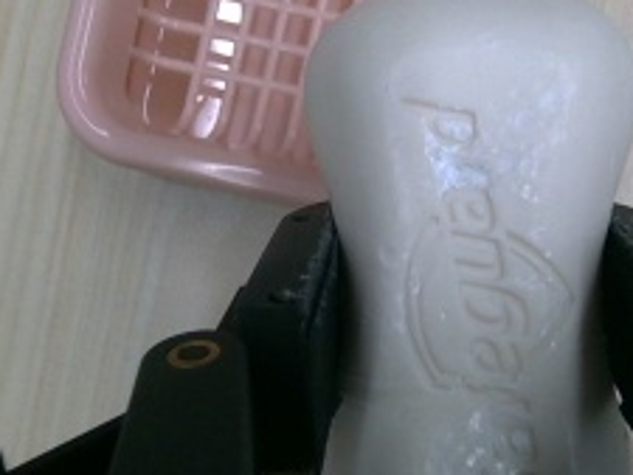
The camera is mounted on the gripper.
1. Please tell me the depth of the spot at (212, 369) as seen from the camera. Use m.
around 0.068 metres
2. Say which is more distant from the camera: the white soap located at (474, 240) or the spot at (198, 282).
the spot at (198, 282)
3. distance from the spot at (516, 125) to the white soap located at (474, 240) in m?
around 0.015 metres
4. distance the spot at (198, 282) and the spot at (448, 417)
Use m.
around 0.112 metres
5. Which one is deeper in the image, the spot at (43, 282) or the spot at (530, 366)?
the spot at (43, 282)
